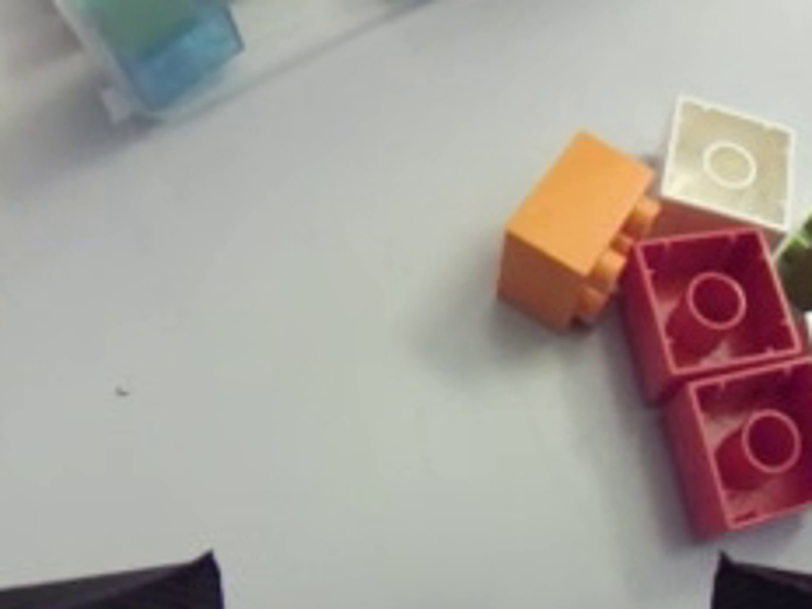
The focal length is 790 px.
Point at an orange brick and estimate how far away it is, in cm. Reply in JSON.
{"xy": [572, 222], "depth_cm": 15.8}
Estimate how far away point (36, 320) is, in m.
0.182
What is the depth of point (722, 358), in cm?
17.0
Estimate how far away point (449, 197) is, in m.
0.195
